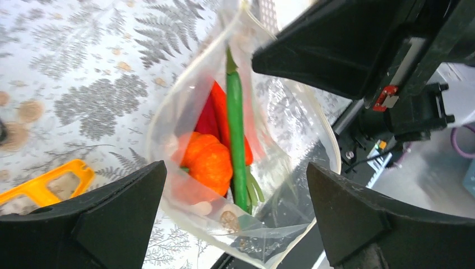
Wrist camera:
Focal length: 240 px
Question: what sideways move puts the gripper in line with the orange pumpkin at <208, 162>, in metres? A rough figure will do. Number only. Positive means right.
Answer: -0.03

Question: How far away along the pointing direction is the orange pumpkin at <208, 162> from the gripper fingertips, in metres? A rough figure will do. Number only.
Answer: 0.05

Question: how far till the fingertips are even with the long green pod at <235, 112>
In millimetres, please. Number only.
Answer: 85

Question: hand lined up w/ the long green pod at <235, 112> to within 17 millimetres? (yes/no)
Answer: No

